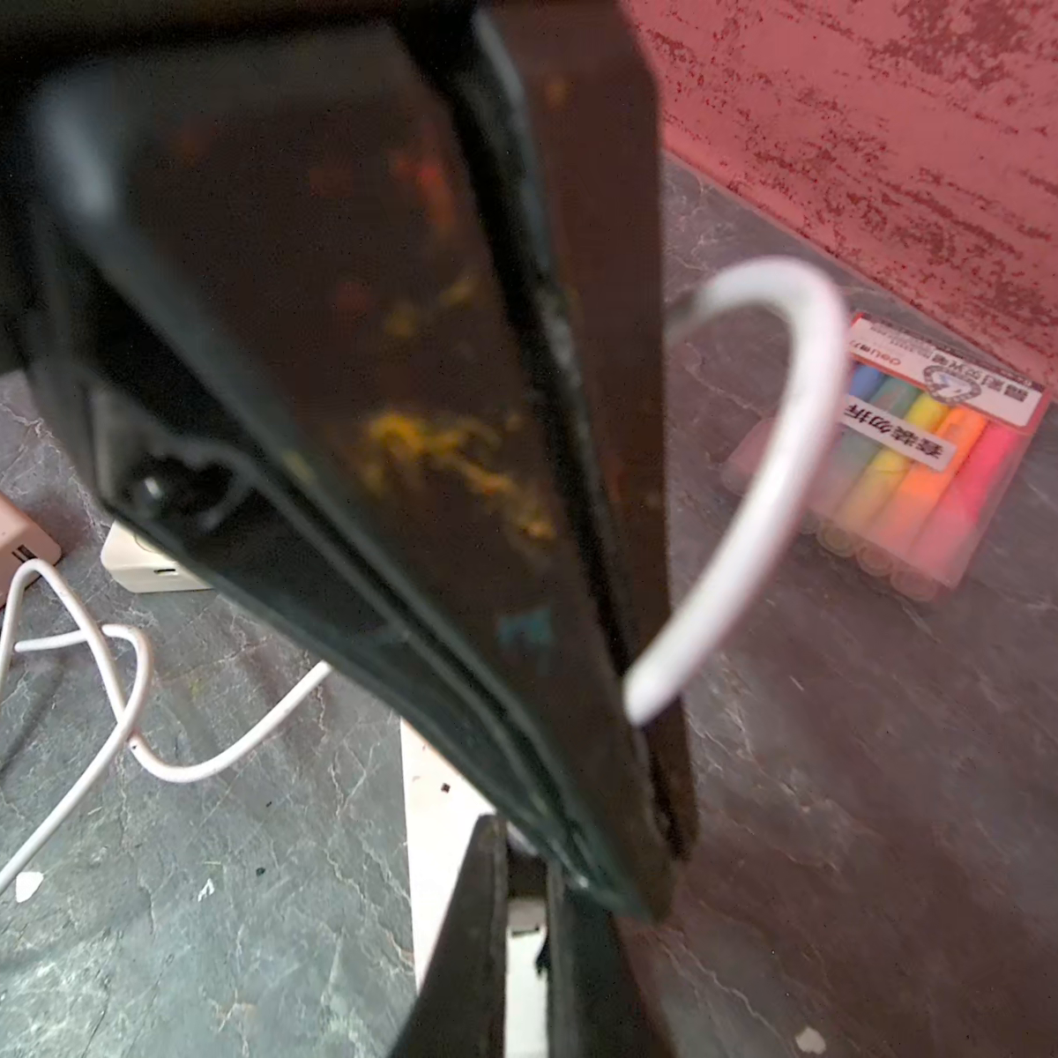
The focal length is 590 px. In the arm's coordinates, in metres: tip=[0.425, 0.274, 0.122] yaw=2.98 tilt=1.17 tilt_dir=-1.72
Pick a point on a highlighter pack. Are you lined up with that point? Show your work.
Highlighter pack: at (941, 420)
Where the gripper would land, going straight down: (514, 857)
Error right in the picture ≈ 0.193 m
Error up in the picture ≈ 0.185 m
Picture right, in the arm's axes = (cos(yaw), sin(yaw)) = (cos(2.98), sin(2.98)) = (-0.987, 0.161)
Picture up, in the arm's axes = (-sin(yaw), cos(yaw)) = (-0.161, -0.987)
Move = error right × picture right + error up × picture up = 0.193 × (-0.987, 0.161) + 0.185 × (-0.161, -0.987) = (-0.220, -0.152) m
New position = tip + move = (0.425, 0.274) + (-0.220, -0.152) = (0.205, 0.122) m
Length of the move = √((-0.220)² + (-0.152)²) = 0.267 m
Lined up (within 0.02 m)? 0.267 ≥ 0.02, so no
